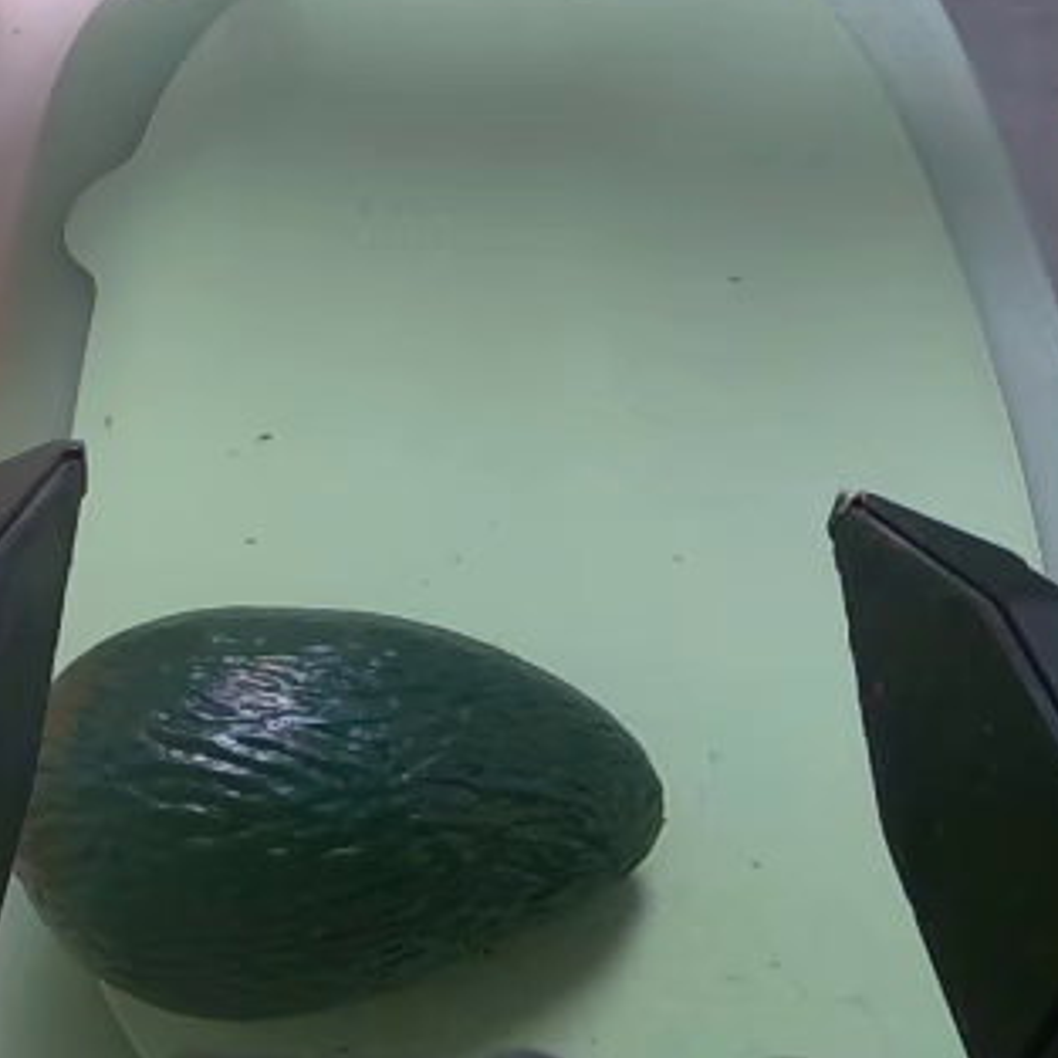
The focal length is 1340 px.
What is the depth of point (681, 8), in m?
0.331
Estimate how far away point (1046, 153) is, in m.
1.276
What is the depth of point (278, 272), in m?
0.301
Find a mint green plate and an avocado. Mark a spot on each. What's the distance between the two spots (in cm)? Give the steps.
Mint green plate: at (545, 228), depth: about 29.7 cm
Avocado: at (299, 809), depth: about 17.2 cm
Gap in the image plane: about 10.8 cm
Depth gap = 29.7 - 17.2 = 12.5 cm
Distance = sqrt(gap in the image plane^2 + depth gap^2) = sqrt(10.8^2 + 12.5^2) = 16.5 cm
